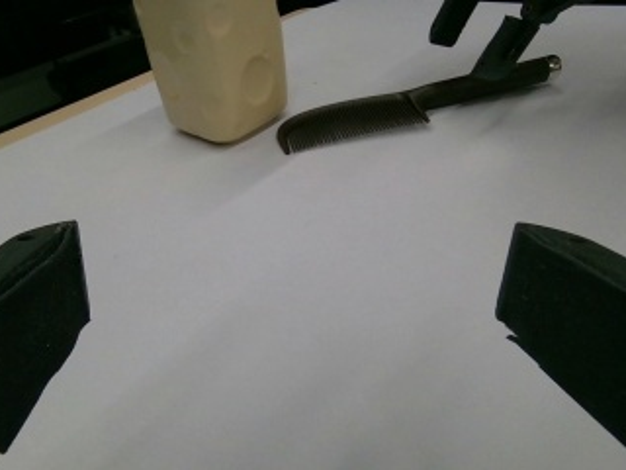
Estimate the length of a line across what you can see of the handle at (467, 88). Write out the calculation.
True size ≈ 12.1 cm
Edge pixels: (413, 101), (560, 66)
Apparent size = sqrt((560 - 413)^2 + (101 - 66)^2) = 151 px
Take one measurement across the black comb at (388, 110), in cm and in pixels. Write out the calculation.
True size ≈ 22.0 cm
Edge pixels: (279, 136), (554, 73)
Apparent size = sqrt((554 - 279)^2 + (136 - 73)^2) = 282 px
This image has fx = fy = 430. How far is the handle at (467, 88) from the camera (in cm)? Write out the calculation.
Depth = focal length * true size / apparent size = 430 * 12.1 / 151 = 34.5 cm
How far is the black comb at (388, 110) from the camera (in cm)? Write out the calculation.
Depth = focal length * true size / apparent size = 430 * 22.0 / 282 = 33.5 cm
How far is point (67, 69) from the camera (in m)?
1.23
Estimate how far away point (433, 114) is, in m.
0.33
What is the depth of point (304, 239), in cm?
23.3
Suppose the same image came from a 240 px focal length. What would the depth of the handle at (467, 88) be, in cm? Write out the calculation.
Depth = focal length * true size / apparent size = 240 * 12.1 / 151 = 19.2 cm
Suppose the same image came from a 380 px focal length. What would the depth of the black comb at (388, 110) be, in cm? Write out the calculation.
Depth = focal length * true size / apparent size = 380 * 22.0 / 282 = 29.6 cm
